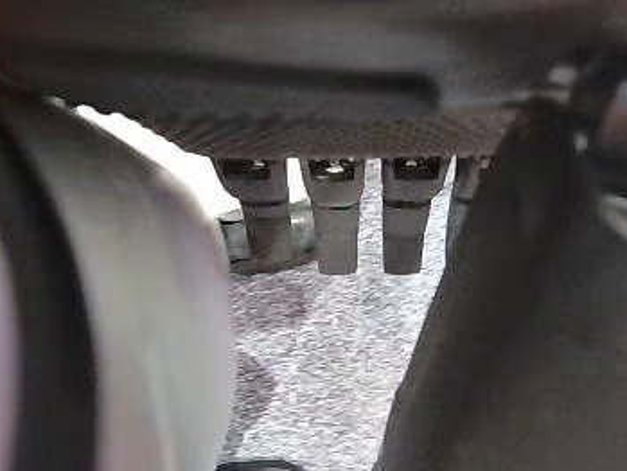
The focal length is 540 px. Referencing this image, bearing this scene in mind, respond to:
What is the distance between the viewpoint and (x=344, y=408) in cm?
59.0

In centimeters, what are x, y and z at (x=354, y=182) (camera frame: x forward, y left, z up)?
(12.6, -1.0, 1.2)

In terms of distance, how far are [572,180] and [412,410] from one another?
0.041m

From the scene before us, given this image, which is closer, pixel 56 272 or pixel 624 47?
pixel 624 47

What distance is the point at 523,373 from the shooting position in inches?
2.32

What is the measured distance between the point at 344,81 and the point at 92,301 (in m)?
0.048

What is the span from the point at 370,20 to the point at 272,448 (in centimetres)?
58.6

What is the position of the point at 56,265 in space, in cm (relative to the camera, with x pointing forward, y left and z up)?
(7.7, 3.5, -0.4)

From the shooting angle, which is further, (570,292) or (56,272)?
(56,272)

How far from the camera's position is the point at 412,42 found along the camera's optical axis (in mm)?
54

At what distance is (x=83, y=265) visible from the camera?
81 millimetres

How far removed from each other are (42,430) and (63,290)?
0.018m

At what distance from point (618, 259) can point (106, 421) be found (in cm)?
6.8

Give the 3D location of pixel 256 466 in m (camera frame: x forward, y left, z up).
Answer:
(0.555, 0.060, -0.243)

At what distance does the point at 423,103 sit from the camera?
62 mm

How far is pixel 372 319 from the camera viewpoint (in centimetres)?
59.3

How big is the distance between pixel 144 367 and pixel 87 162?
33 mm

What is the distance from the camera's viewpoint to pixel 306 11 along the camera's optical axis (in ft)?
0.174

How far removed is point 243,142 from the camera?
0.262 feet

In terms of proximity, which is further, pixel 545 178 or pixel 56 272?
pixel 56 272

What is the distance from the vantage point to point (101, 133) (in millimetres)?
94
